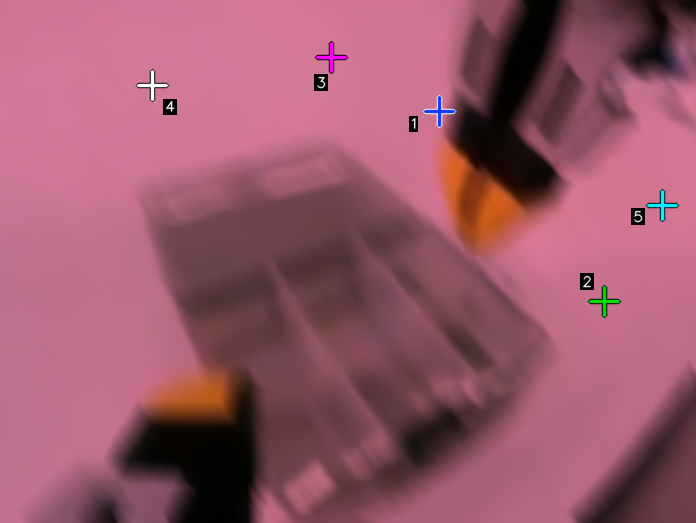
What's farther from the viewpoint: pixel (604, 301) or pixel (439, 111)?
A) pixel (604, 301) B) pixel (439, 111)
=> B
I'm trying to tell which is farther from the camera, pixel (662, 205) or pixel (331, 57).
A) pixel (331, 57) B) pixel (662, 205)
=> A
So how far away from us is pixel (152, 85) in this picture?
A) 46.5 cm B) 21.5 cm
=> A
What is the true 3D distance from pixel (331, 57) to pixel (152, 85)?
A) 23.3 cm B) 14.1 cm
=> A
